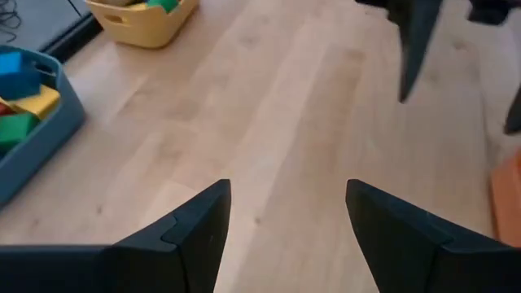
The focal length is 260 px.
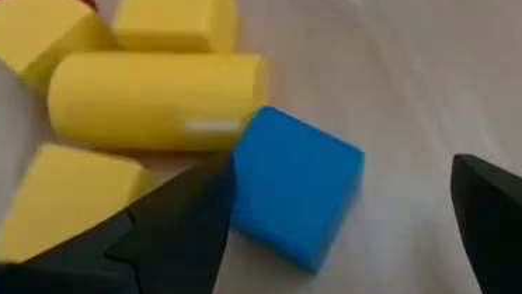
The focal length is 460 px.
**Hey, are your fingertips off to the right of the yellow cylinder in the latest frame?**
Yes.

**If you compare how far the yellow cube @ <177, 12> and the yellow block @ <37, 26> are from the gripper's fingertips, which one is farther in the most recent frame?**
The yellow block.

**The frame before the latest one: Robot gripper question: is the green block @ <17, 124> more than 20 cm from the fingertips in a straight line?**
Yes.

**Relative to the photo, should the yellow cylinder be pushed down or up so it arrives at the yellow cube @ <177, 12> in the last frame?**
Up.

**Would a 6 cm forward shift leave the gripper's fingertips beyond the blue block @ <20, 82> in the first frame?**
No.

